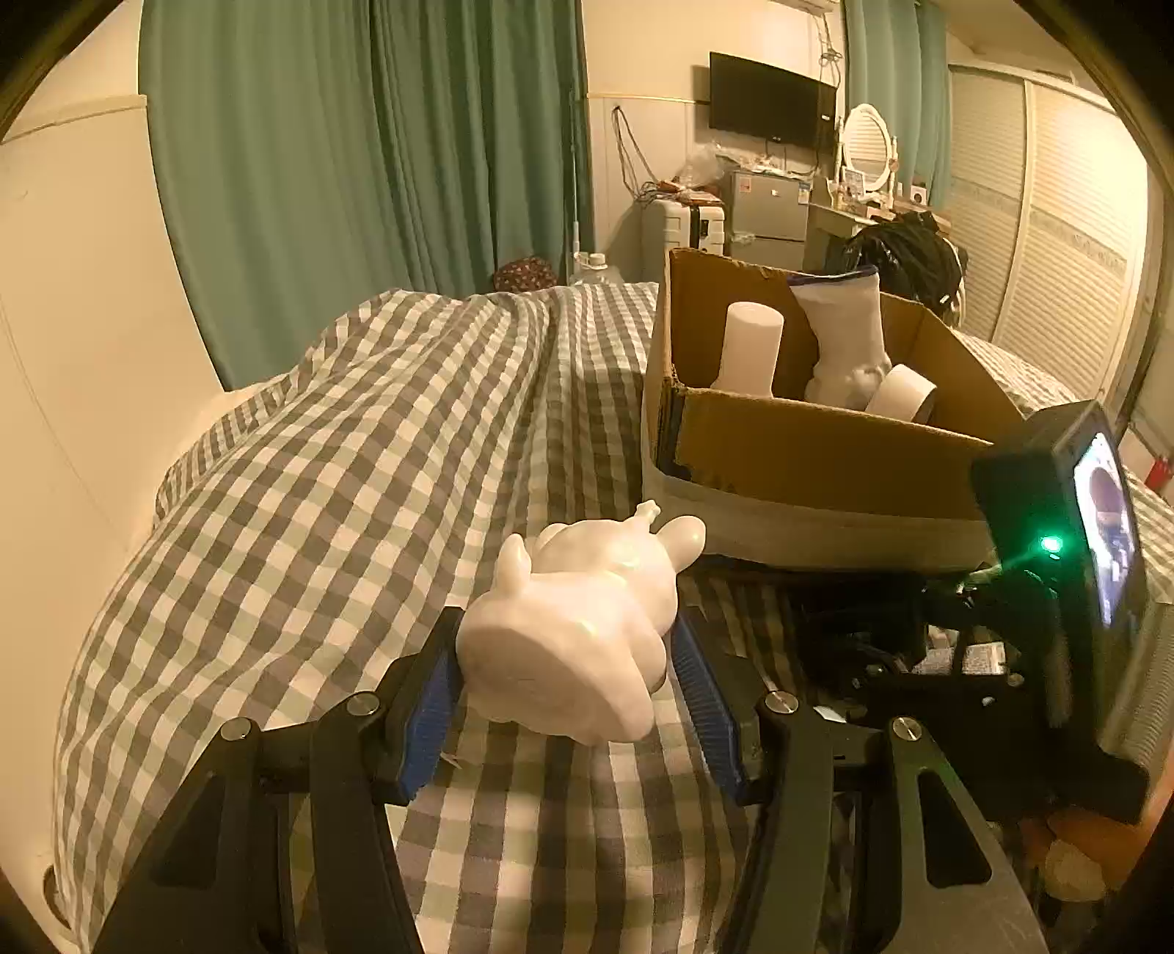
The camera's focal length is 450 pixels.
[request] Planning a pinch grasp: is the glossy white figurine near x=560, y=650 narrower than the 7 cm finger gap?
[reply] yes
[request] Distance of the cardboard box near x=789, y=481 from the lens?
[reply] 16.0 cm
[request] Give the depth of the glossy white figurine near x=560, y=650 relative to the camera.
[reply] 8.7 cm
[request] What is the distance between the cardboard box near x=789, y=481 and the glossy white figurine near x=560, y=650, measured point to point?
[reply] 12.0 cm
